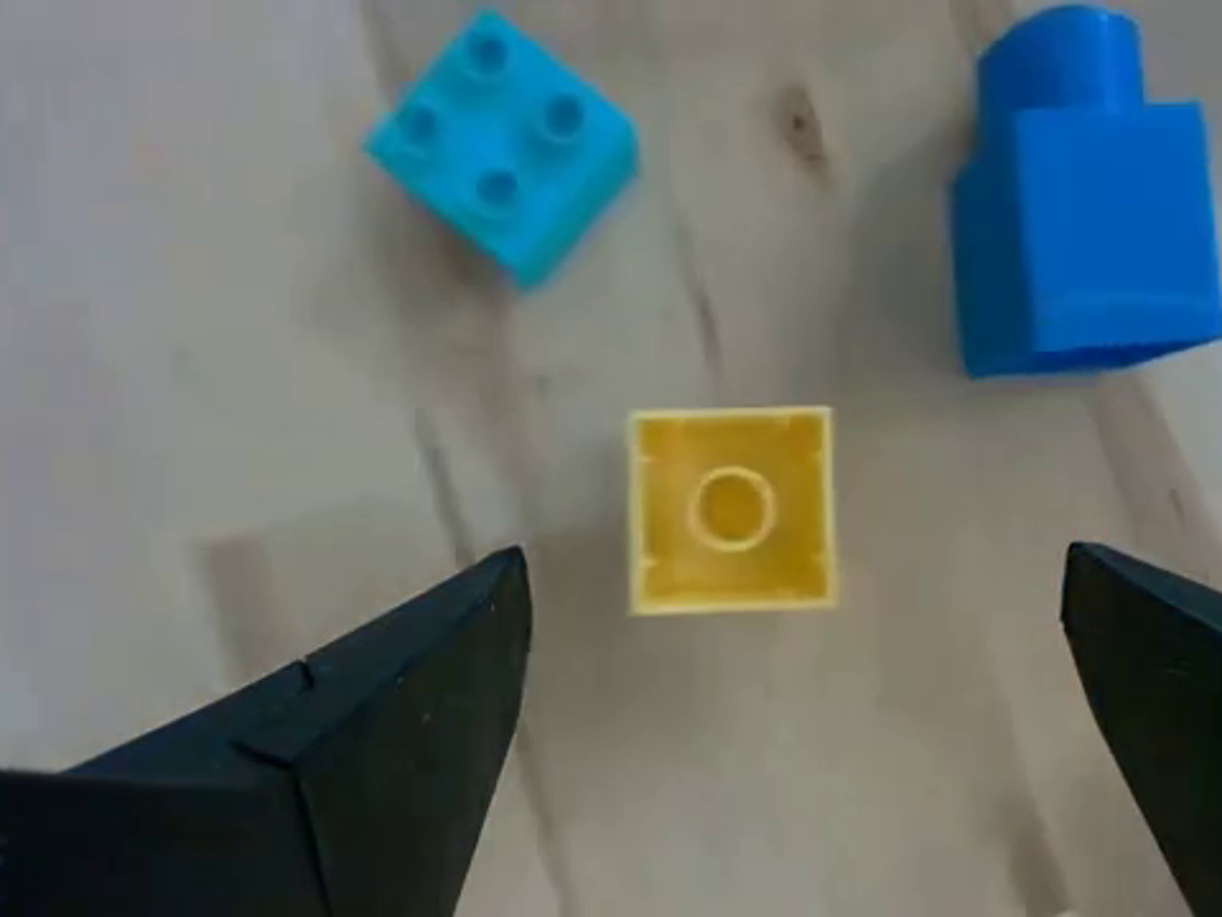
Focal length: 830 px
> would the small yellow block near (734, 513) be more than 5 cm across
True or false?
false
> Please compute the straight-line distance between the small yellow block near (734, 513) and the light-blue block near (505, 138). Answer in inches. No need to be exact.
approximately 3 in
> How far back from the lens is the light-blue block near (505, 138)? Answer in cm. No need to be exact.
approximately 14 cm
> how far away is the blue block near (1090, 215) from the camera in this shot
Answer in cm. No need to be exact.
approximately 13 cm
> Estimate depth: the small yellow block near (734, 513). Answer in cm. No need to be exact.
approximately 13 cm
